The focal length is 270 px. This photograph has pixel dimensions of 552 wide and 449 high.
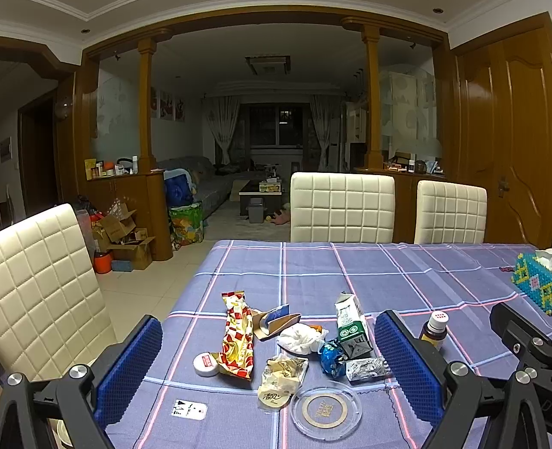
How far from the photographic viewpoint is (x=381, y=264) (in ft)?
2.183

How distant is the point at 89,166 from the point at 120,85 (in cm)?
98.0

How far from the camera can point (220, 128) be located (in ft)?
16.702

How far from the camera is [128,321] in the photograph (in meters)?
1.518

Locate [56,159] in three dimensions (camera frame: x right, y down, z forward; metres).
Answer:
(-2.360, -0.752, 2.057)

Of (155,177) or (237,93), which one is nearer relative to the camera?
(155,177)

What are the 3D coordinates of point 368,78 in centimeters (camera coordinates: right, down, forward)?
(82.2, -129.1, 197.6)

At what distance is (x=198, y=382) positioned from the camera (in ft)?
1.004

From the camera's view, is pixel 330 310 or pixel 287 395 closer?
pixel 287 395

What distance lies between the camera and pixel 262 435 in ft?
0.759

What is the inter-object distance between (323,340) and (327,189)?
0.666m

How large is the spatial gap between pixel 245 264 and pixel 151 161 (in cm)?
204.8

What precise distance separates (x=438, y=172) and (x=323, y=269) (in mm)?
2143

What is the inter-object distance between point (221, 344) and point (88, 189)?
2689 mm

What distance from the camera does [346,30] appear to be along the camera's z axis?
2376 millimetres

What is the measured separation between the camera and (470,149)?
1738 mm

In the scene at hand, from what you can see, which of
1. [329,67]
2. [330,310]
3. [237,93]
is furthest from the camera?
[237,93]

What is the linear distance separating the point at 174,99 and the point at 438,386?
5.202 m

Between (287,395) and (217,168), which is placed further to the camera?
(217,168)

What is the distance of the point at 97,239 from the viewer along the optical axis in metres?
2.054

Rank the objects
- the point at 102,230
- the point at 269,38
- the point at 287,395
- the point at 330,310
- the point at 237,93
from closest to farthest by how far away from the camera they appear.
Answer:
the point at 287,395 → the point at 330,310 → the point at 102,230 → the point at 269,38 → the point at 237,93

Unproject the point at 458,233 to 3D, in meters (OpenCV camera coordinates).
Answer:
(0.781, 0.028, 0.928)

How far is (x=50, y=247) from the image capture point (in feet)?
1.543
